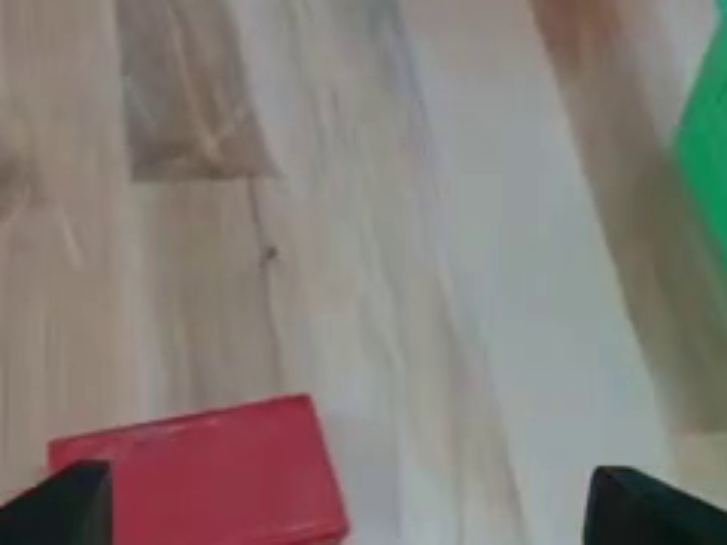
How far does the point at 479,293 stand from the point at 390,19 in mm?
96

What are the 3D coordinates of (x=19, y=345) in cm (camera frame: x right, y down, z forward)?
(-8.5, 1.8, 23.7)

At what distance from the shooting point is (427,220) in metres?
0.28

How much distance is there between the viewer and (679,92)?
325mm

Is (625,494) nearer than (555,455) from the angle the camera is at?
Yes

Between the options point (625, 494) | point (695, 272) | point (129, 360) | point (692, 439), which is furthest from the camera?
point (695, 272)

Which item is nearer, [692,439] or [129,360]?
[129,360]

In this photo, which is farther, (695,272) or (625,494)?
(695,272)

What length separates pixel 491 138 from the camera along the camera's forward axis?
11.81 inches

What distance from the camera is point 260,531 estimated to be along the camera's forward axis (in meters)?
0.21

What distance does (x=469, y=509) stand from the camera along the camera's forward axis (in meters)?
0.24

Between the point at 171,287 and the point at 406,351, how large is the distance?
6.3 cm

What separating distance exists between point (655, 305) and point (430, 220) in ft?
0.22

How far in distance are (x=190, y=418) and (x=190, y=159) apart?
8.3 cm

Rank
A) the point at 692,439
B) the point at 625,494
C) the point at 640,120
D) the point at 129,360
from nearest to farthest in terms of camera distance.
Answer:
the point at 625,494 → the point at 129,360 → the point at 692,439 → the point at 640,120

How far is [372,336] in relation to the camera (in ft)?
0.85

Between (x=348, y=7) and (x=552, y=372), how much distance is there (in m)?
0.13

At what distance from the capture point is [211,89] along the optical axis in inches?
11.29

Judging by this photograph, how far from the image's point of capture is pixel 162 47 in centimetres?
29.1

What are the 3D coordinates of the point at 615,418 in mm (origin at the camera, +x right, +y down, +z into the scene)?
(65, 38, 263)

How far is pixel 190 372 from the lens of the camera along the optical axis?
0.24 meters

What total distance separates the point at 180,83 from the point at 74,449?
0.391 ft

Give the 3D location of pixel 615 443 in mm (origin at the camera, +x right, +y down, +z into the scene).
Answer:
(64, 44, 260)
